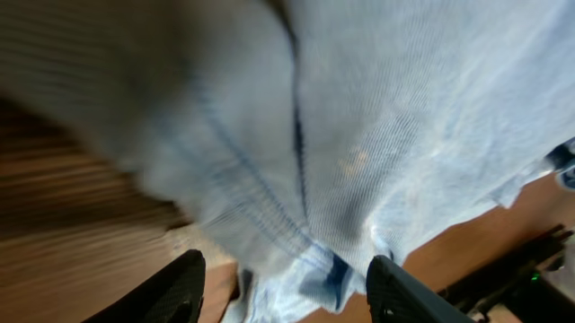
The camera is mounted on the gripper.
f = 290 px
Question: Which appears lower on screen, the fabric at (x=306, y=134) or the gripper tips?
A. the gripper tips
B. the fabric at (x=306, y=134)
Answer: A

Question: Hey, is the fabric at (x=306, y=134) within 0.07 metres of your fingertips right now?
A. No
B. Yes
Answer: B

